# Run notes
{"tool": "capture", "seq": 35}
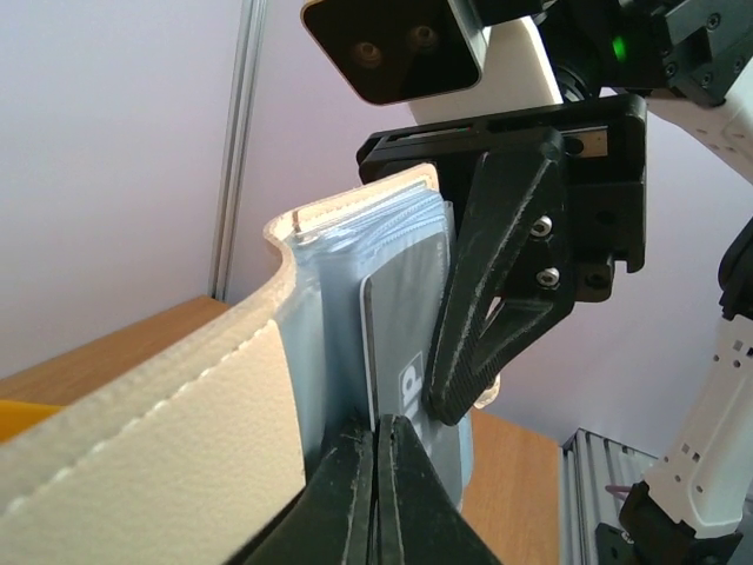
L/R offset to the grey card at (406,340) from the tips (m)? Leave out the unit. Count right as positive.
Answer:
0.007
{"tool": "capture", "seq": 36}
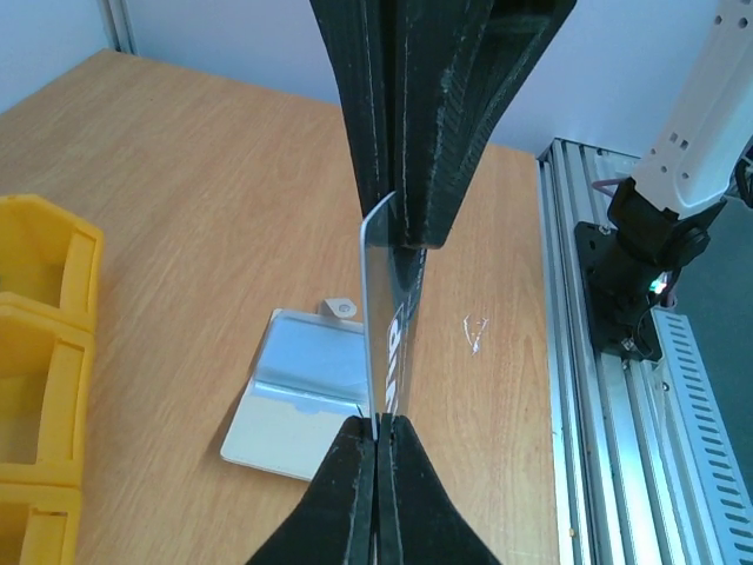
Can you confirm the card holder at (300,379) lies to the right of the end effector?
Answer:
Nope
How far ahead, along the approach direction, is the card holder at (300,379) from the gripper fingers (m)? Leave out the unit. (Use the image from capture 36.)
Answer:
0.241
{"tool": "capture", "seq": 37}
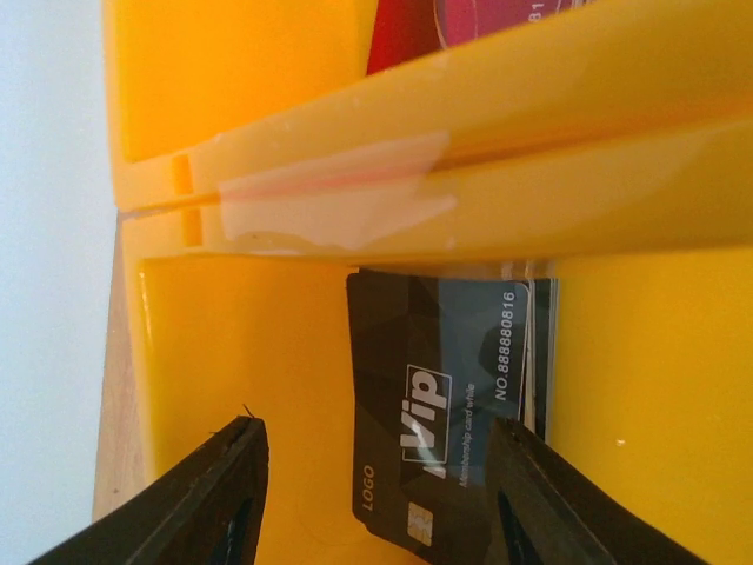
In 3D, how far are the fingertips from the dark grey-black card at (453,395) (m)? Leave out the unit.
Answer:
0.035
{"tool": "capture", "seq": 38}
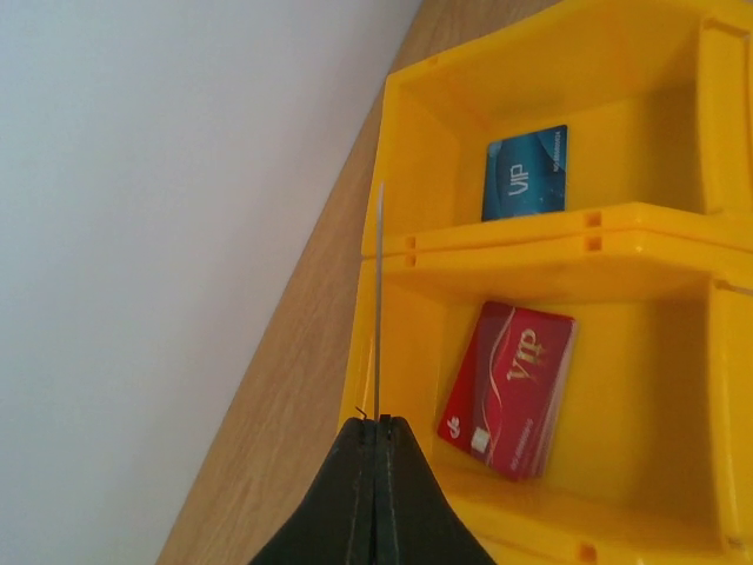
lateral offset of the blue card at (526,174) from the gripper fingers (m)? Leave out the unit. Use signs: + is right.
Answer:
0.093
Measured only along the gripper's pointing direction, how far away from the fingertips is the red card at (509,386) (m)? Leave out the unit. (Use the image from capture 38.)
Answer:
0.129
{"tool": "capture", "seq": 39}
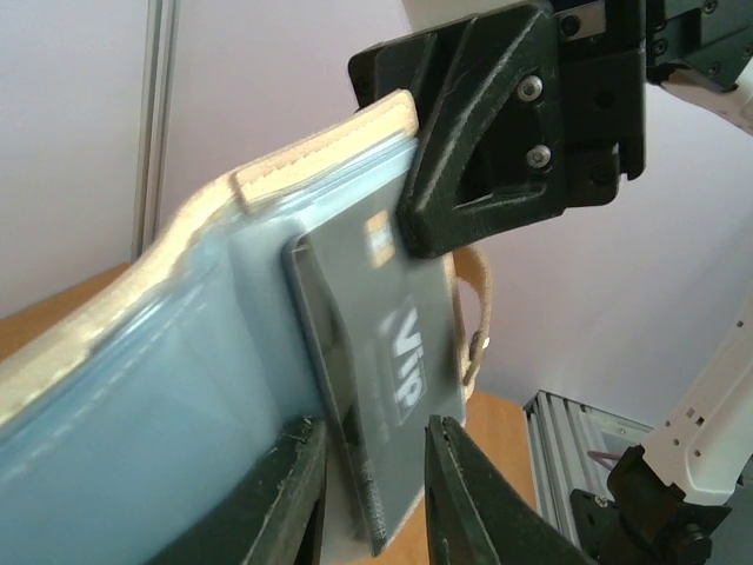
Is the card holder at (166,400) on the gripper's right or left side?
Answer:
left
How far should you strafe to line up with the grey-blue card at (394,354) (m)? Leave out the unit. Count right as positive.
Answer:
0.004
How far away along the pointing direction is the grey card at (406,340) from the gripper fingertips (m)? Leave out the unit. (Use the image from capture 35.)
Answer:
0.017
